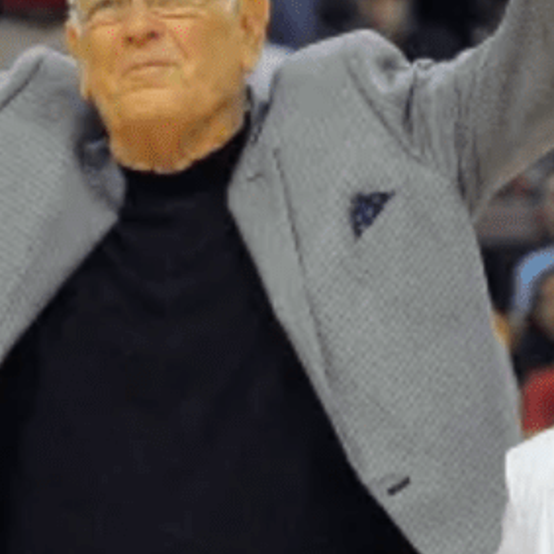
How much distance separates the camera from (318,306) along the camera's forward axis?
15.9 feet

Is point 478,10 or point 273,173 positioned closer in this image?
point 273,173

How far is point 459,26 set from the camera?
12984mm

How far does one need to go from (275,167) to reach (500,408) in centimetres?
38

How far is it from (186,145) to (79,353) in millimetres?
272

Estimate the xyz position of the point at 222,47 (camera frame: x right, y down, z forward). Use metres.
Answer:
(-0.06, -0.26, 4.94)

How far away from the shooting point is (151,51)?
192 inches

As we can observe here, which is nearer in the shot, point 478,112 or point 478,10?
point 478,112

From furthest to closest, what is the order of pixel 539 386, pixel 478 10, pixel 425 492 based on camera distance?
pixel 478 10 > pixel 539 386 > pixel 425 492

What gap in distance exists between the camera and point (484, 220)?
12252 mm

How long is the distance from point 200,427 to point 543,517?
0.51 metres

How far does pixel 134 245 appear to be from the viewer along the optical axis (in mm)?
4974

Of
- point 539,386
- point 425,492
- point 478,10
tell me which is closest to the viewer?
point 425,492

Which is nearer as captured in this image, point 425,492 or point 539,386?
point 425,492

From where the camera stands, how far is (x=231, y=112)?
197 inches

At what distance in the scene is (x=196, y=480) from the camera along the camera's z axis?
483 cm

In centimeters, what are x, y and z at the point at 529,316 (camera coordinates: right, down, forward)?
(61, 9, 1063)

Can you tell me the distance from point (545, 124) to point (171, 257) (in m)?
0.45

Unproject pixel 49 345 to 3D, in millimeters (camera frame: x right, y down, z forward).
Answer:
(-257, 77, 4958)

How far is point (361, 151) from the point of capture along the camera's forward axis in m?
4.96

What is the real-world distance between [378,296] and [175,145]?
0.31 m

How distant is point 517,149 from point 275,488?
18.2 inches

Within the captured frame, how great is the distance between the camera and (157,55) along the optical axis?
4885 millimetres
